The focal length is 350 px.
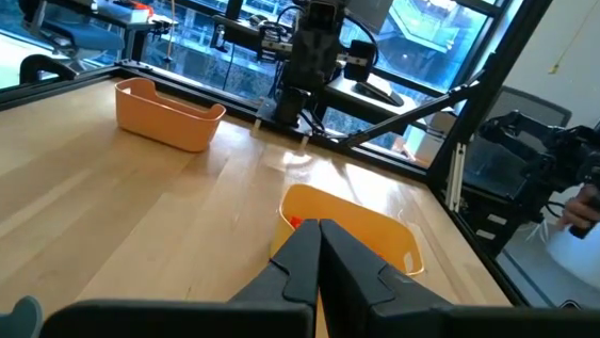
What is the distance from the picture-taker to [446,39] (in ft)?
11.271

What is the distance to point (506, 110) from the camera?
2289 mm

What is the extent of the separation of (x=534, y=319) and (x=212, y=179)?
459mm

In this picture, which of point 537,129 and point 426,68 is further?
point 426,68

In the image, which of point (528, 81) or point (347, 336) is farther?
point (528, 81)

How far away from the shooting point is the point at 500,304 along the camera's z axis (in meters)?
0.444

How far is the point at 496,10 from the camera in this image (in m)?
3.293

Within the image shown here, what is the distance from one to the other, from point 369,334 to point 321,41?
0.565m

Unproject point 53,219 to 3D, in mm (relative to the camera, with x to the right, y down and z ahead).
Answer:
(-223, 45, 300)

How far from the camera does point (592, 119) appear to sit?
9.587ft

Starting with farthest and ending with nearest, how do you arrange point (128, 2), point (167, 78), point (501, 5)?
1. point (501, 5)
2. point (128, 2)
3. point (167, 78)

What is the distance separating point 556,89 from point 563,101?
0.135 m

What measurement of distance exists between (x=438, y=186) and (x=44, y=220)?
0.719 m

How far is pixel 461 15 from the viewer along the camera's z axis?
3.345 m

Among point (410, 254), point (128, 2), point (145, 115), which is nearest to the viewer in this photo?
point (410, 254)

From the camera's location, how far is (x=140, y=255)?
0.299 meters

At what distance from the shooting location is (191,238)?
34.5 cm

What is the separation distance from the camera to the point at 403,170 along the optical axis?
78.8 centimetres

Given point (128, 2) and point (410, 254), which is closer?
point (410, 254)

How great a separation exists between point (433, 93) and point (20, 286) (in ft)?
12.514

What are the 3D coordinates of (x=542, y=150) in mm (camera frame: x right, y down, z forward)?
(586, -43, 850)

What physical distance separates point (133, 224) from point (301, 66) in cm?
38.0

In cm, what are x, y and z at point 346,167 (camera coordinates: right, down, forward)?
(9.4, -0.2, 70.6)
